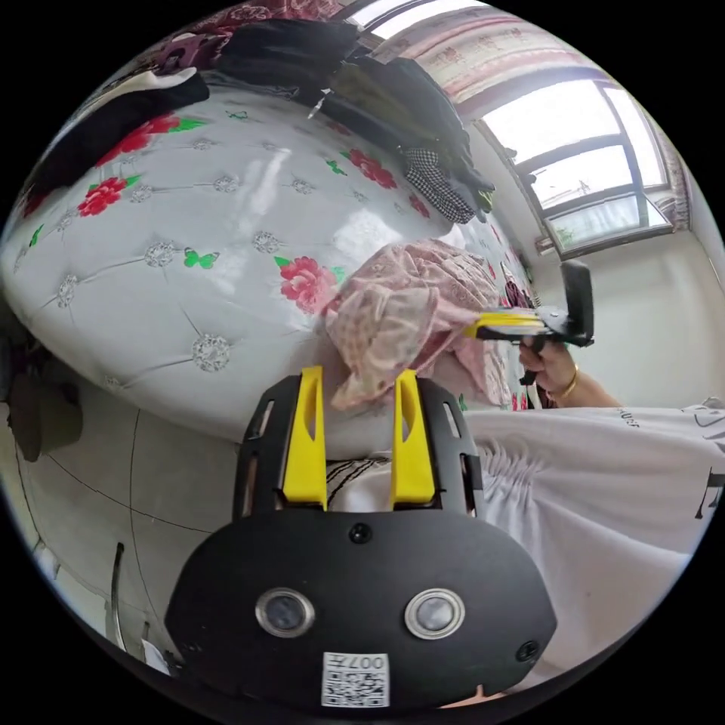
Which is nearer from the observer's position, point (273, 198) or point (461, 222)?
point (273, 198)

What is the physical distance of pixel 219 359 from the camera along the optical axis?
0.497 feet

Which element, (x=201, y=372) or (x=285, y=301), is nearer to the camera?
(x=201, y=372)

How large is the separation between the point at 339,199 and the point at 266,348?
26.6cm

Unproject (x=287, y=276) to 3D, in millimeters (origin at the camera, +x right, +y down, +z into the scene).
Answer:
(-82, -98, 204)

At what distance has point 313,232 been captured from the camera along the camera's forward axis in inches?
9.19

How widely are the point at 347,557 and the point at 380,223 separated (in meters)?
0.41

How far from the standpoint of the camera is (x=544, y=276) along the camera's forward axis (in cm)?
151.5

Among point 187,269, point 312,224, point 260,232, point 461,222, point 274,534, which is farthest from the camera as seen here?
point 461,222

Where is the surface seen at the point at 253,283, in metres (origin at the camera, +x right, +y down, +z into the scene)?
(-0.107, -0.082, 0.179)

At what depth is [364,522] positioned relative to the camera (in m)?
0.05

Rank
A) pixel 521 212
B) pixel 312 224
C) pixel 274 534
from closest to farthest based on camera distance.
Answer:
1. pixel 274 534
2. pixel 312 224
3. pixel 521 212

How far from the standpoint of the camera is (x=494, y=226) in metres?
1.07

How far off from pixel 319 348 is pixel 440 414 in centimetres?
15.1

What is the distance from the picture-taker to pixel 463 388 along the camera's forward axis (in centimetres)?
36.8

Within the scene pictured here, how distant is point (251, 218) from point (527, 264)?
7.939ft

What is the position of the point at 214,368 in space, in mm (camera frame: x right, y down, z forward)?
(-123, 0, 148)

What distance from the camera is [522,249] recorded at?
4.878 ft

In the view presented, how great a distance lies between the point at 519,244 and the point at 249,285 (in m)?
2.28

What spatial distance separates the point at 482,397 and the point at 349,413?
1.084 ft

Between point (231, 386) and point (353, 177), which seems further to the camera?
point (353, 177)

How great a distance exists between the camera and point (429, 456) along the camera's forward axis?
0.07 metres

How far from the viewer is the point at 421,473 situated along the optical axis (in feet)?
0.22
